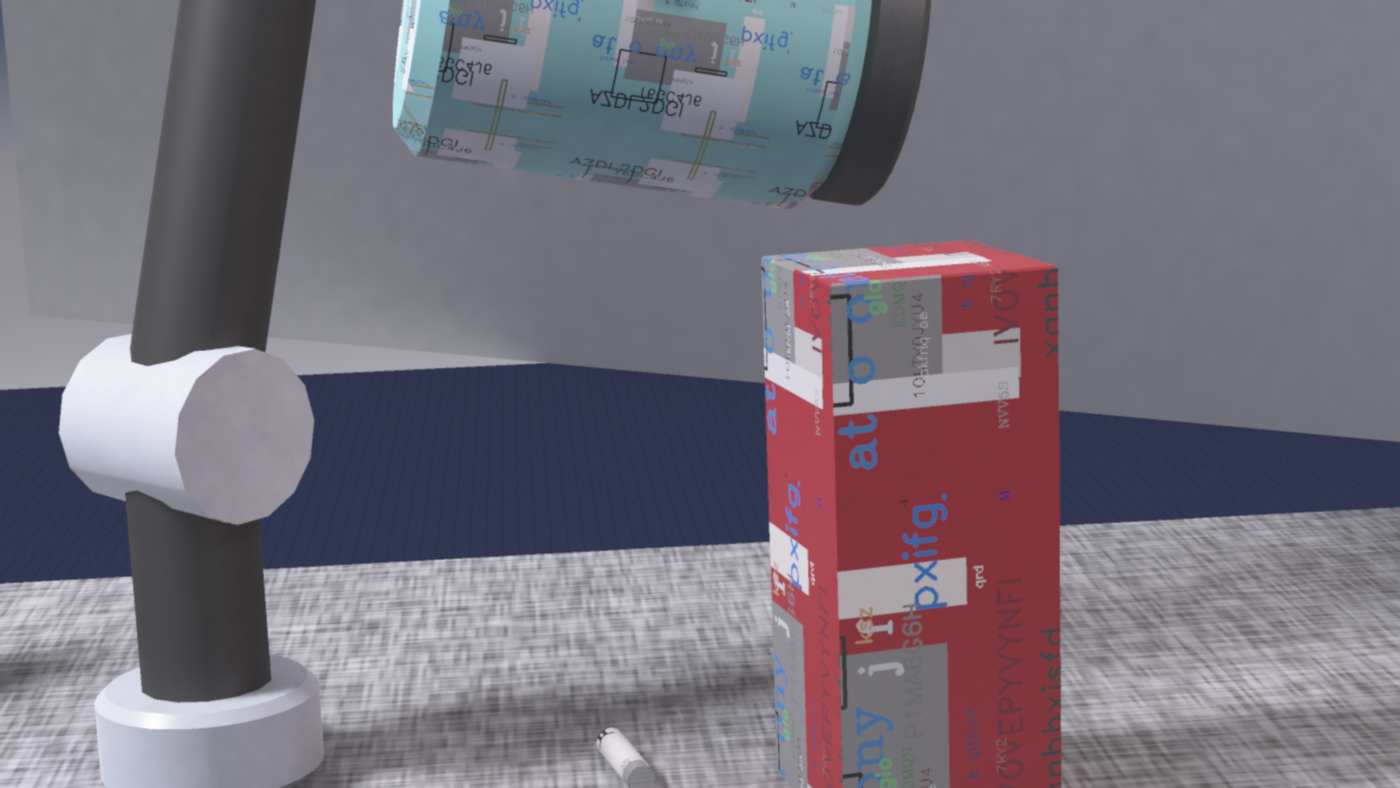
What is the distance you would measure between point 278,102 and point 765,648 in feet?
1.042

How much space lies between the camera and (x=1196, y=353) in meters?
4.610

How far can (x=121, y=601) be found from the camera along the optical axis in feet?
3.685

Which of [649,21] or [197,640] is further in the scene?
[197,640]

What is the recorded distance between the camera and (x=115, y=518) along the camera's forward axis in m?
4.194

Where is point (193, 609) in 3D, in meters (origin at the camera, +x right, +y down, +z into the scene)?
(-0.178, 0.076, 0.855)

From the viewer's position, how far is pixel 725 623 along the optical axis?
1055mm

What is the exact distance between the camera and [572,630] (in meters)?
1.052

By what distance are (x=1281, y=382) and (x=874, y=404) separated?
152.94 inches

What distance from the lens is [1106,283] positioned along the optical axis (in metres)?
4.688

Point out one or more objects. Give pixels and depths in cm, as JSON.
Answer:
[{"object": "battery", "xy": [625, 759], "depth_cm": 86.2}]

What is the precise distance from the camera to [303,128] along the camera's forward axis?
5783 millimetres

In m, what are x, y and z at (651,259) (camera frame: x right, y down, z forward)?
(-0.105, -0.292, 5.282)

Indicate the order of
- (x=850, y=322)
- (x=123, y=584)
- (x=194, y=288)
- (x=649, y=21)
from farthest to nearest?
1. (x=123, y=584)
2. (x=194, y=288)
3. (x=850, y=322)
4. (x=649, y=21)

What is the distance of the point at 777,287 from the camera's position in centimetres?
82.0

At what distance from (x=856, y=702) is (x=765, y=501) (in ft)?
11.004

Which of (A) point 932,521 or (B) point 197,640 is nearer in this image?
(A) point 932,521

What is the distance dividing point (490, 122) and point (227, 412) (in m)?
0.293
